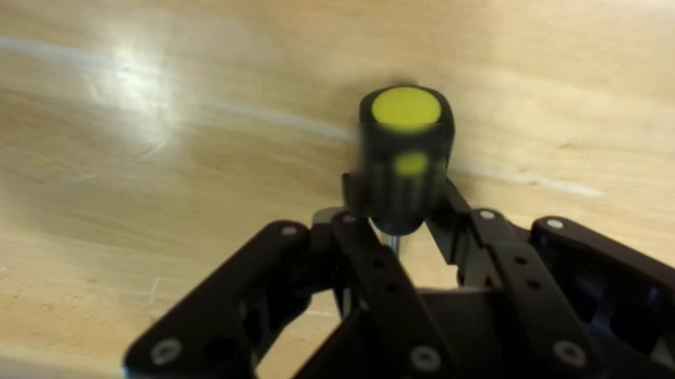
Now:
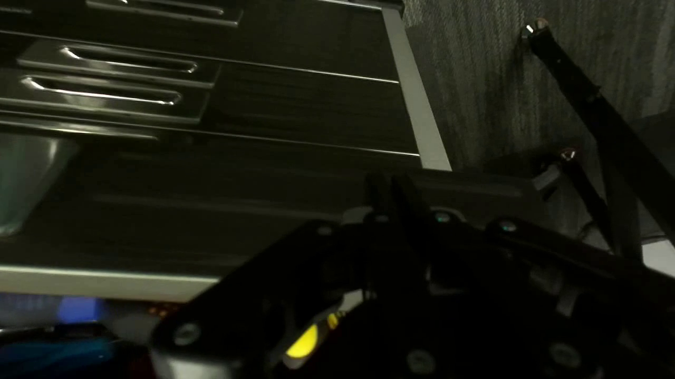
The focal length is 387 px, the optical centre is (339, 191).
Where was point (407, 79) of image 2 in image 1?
out of view
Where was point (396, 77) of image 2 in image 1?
out of view
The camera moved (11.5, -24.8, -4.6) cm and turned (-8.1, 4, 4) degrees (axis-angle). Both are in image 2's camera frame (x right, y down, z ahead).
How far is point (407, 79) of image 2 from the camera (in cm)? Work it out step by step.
In image 1: out of view, so can't triangulate
Depth ≈ 60.1 cm
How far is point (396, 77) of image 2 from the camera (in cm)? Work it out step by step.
In image 1: out of view, so can't triangulate
Depth ≈ 60.3 cm
